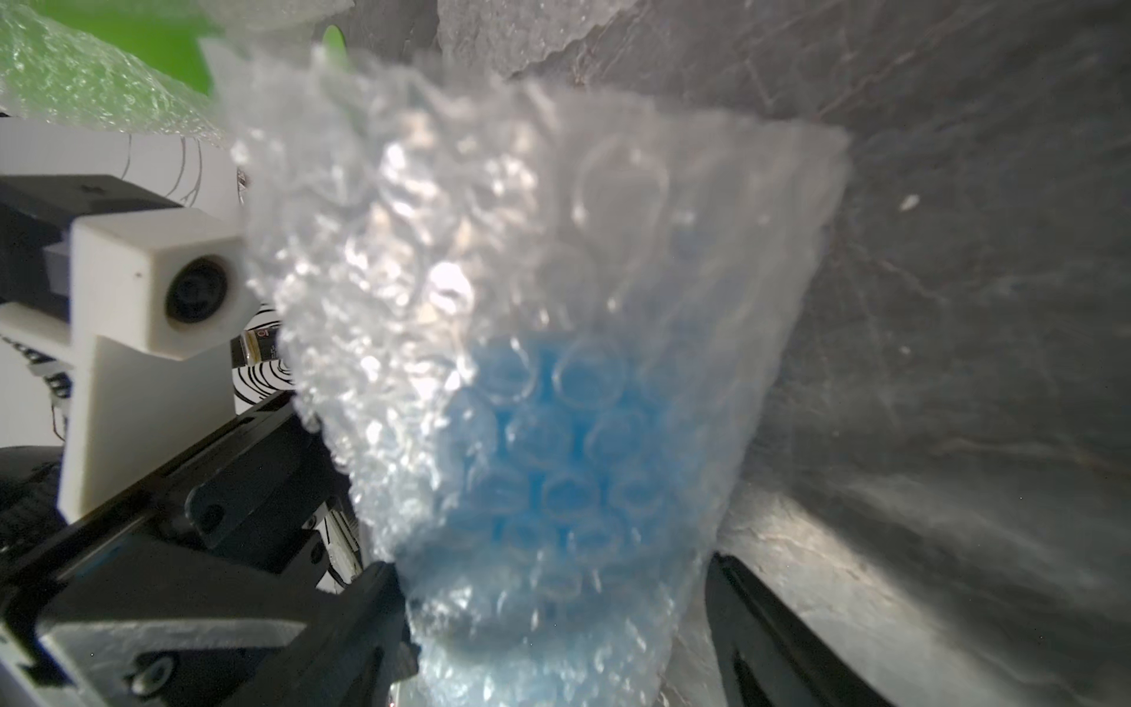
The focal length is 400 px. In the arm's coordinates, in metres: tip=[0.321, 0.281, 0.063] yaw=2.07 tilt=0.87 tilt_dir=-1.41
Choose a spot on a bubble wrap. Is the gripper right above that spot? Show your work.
Bubble wrap: pixel (500, 35)
Where the gripper would land: (680, 492)
Error right in the image: about -0.084 m
Error up in the image: about 0.151 m
Image right, in the arm's axes = (cos(yaw), sin(yaw)) = (cos(2.07), sin(2.07)) = (-0.479, 0.878)
Image up, in the arm's axes = (-sin(yaw), cos(yaw)) = (-0.878, -0.479)
Move = error right * image right + error up * image up = -0.084 * (-0.479, 0.878) + 0.151 * (-0.878, -0.479) = (-0.092, -0.146) m
Target = tip + move = (0.321, 0.281) + (-0.092, -0.146) = (0.229, 0.135) m
Distance to move = sqrt((-0.092)^2 + (-0.146)^2) = 0.173 m
Lined up (within 0.02 m)? 0.173 >= 0.02, so no
